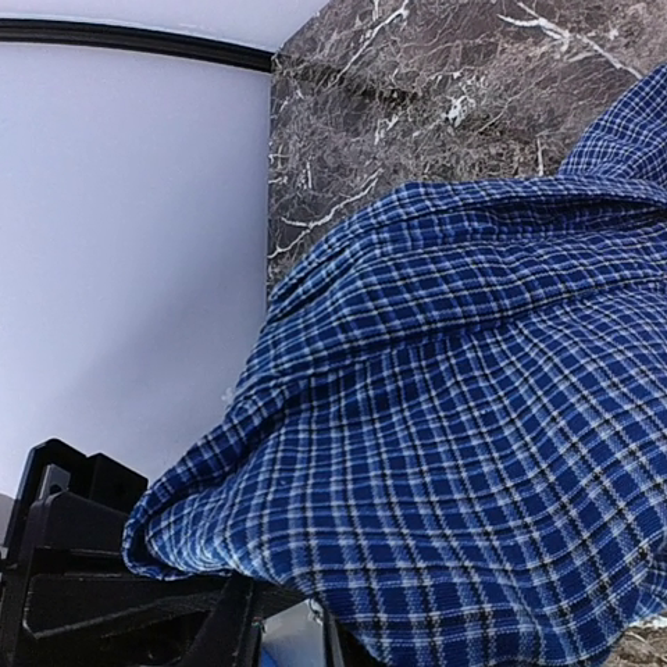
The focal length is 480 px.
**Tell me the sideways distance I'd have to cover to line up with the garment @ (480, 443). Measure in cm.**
Just about 4.3 cm right.

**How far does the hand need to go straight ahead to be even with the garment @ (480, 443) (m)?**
Around 0.021 m forward.

